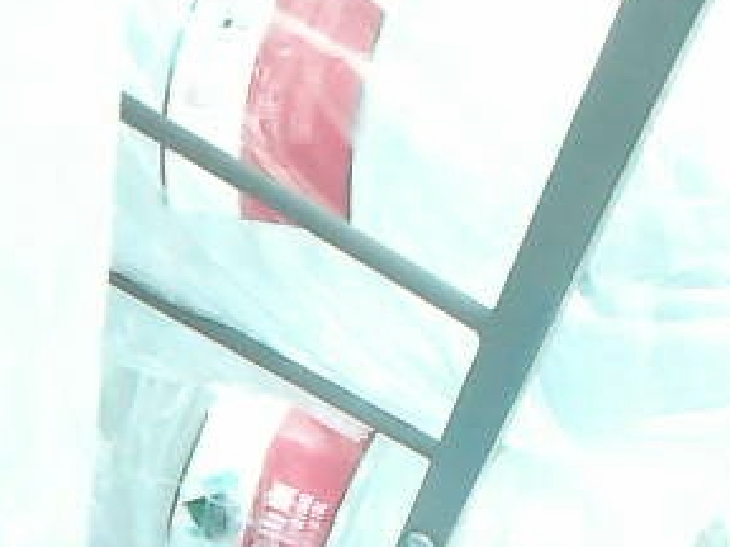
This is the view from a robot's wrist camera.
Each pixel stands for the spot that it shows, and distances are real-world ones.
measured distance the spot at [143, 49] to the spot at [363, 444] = 25.3cm
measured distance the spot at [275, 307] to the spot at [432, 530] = 11.6cm
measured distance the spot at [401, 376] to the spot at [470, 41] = 14.2cm
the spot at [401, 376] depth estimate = 48.4cm
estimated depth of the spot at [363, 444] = 65.2cm
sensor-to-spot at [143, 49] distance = 51.6cm
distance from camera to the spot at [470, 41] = 43.2cm
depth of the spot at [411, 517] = 46.2cm
